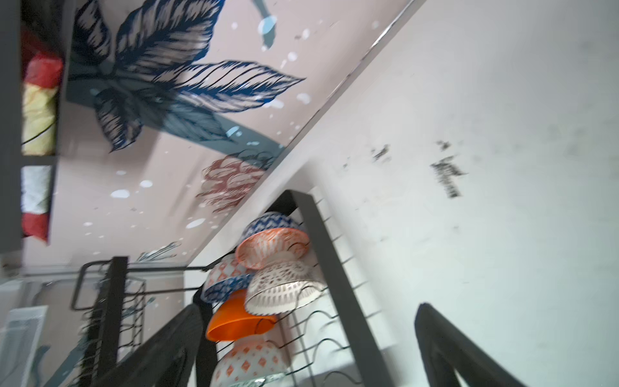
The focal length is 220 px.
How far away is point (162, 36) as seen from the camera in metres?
0.299

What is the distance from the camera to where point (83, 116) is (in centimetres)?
34.6

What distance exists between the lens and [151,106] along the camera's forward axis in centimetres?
36.6

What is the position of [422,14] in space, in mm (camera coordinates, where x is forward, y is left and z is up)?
(311, -164, 236)

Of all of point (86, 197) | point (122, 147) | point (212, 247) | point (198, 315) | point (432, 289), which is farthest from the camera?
point (212, 247)

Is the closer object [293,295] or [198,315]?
[198,315]

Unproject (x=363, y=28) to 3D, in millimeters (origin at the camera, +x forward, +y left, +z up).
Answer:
(364, -93, 254)

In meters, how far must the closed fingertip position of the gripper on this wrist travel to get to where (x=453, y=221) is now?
0.221

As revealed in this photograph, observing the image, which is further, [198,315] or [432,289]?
[432,289]

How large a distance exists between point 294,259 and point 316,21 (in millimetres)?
345

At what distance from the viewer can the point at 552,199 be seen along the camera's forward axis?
194 mm

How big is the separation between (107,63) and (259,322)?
445mm

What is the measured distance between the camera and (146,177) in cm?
47.5

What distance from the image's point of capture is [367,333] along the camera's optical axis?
0.825 feet

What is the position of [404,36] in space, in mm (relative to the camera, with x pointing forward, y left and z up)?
(324, -144, 216)

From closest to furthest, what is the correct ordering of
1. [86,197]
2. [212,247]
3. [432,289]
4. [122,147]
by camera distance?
[432,289] → [122,147] → [86,197] → [212,247]

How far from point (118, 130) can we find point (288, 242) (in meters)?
0.351

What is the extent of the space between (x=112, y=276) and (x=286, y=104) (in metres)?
0.373

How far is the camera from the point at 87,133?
0.367 meters

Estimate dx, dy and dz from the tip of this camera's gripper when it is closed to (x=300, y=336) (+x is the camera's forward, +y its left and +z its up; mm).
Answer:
(248, 11, -165)

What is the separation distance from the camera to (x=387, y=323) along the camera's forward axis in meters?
0.272

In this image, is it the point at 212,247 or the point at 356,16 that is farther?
the point at 212,247

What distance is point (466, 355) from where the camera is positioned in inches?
2.59

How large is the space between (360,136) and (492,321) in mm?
260

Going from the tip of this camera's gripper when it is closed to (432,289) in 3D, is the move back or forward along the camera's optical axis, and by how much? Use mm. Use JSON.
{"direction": "forward", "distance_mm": 151}

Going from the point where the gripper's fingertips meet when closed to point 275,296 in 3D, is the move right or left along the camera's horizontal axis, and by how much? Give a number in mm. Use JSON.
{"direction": "left", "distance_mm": 52}

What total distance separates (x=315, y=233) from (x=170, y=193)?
42.0 centimetres
